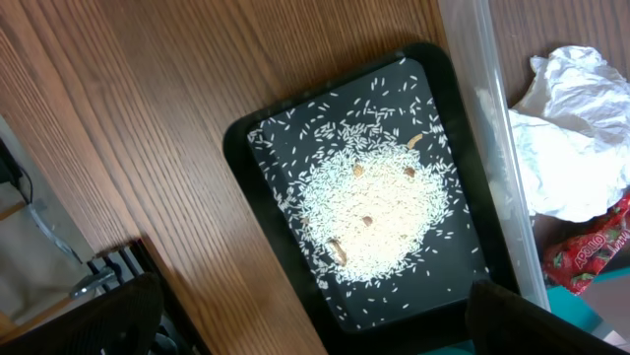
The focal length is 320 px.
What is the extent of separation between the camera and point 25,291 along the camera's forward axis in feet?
4.31

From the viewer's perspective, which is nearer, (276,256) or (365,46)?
(365,46)

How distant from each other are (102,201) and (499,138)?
36.0 centimetres

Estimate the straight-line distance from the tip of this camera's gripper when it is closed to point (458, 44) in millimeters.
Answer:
183

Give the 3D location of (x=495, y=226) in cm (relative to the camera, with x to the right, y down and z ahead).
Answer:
(16.6, 4.8, 29.8)

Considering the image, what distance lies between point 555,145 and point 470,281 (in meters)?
0.16

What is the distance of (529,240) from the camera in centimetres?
21.3

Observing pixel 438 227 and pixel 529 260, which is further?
pixel 438 227

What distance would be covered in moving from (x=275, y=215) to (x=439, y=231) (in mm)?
163

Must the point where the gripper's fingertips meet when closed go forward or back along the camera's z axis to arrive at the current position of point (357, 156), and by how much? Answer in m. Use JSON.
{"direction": "forward", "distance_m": 0.202}

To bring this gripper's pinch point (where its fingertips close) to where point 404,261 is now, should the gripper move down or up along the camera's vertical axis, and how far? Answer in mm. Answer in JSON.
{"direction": "down", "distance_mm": 54}

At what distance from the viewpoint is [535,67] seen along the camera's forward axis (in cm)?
26.0

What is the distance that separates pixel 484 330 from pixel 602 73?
0.918 ft

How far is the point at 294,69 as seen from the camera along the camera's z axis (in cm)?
27.5

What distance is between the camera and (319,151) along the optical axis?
298 millimetres

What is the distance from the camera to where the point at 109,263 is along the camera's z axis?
329mm

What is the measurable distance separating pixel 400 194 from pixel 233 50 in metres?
0.20

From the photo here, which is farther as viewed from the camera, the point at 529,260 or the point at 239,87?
the point at 239,87

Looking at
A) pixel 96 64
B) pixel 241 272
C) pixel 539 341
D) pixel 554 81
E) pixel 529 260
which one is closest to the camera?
pixel 539 341

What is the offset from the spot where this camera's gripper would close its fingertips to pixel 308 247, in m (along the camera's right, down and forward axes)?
(-0.009, 0.039, 0.232)

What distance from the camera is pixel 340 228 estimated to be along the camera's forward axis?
1.040 ft

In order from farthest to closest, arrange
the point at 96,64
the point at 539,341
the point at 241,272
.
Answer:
the point at 241,272 → the point at 96,64 → the point at 539,341

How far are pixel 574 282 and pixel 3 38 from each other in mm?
543

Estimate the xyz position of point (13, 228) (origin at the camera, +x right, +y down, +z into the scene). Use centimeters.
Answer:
(-119.0, 20.5, 123.4)

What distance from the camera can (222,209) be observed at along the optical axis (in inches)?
12.58

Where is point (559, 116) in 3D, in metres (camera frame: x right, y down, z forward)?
(0.194, -0.047, 0.255)

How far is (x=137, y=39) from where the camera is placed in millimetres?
275
